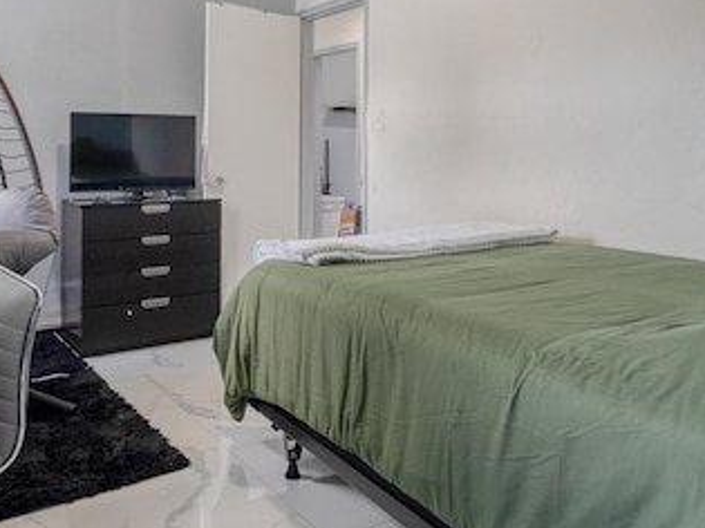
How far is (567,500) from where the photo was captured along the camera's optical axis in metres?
1.27

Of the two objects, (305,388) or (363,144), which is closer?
(305,388)

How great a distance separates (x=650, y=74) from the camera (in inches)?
110

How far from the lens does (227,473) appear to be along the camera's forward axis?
7.77 ft

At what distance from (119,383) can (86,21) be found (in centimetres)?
226

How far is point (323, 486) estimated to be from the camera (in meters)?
2.31

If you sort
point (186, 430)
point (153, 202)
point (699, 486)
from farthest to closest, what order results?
point (153, 202) > point (186, 430) > point (699, 486)

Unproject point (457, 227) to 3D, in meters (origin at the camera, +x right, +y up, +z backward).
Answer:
(0.45, 0.17, -3.04)

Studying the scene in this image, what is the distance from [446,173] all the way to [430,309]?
2.14 meters

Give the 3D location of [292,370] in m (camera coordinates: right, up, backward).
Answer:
(-0.19, -0.32, -2.10)

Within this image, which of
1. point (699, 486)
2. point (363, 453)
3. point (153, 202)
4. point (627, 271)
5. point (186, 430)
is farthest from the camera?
point (153, 202)

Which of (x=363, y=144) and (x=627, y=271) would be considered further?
(x=363, y=144)

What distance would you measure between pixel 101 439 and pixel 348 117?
18.8 ft

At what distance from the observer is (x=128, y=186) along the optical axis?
3.97 metres

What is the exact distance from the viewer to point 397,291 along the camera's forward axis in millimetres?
1851

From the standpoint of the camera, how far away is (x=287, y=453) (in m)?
2.43

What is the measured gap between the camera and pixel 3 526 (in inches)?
77.6

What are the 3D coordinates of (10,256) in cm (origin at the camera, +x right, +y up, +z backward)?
(-140, 3, -266)

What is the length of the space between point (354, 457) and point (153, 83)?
3188 millimetres

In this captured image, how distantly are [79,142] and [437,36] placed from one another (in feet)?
6.88

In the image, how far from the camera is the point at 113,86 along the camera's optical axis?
412 centimetres

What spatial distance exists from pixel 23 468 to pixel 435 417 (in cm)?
155

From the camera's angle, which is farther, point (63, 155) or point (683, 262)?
point (63, 155)
